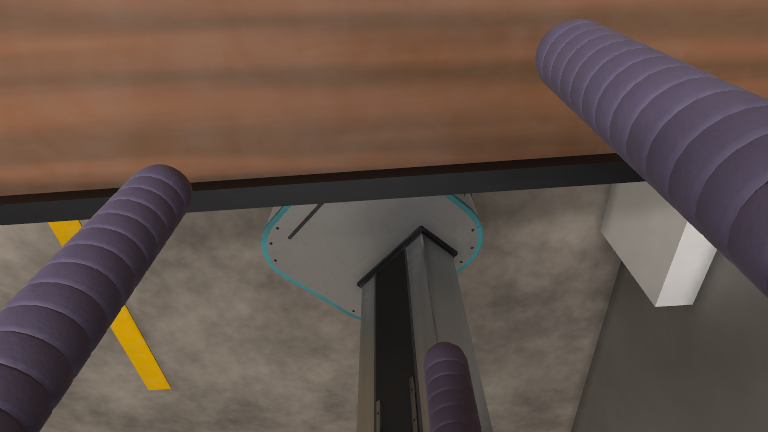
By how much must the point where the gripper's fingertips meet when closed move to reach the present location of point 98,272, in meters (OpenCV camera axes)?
(-0.059, 0.012, -0.052)

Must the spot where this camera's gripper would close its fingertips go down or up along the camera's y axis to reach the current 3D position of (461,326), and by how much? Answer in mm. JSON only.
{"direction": "down", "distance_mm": 238}

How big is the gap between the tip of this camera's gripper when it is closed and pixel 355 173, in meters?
0.23

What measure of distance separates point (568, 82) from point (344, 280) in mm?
1187

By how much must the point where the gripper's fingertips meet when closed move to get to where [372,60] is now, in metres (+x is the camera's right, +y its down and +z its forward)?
(-0.010, -0.111, 0.177)

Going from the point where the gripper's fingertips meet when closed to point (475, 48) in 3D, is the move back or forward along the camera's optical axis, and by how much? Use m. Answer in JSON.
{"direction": "forward", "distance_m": 0.174}

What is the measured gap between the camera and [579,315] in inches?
67.52

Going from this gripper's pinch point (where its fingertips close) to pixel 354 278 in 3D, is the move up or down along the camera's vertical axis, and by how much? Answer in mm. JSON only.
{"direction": "down", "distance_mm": 176}

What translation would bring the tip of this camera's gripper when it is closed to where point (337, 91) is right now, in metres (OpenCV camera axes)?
(-0.036, -0.092, 0.190)

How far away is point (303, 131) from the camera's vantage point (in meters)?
0.35

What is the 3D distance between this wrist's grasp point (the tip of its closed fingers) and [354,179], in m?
0.22

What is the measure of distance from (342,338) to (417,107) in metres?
1.55

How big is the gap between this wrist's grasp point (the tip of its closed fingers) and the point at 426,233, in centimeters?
101.9

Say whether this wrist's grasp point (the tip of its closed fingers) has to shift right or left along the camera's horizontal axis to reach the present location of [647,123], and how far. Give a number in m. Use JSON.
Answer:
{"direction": "right", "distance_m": 0.036}

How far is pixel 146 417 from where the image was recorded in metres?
2.04

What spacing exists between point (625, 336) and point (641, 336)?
0.11m

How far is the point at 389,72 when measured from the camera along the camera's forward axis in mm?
323

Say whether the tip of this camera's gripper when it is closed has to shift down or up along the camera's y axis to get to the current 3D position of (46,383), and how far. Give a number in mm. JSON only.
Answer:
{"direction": "down", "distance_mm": 28}

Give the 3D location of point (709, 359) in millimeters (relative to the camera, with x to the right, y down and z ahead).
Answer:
(840, 370, 1145)

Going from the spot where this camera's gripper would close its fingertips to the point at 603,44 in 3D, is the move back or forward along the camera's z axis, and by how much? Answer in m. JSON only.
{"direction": "back", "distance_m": 0.056}
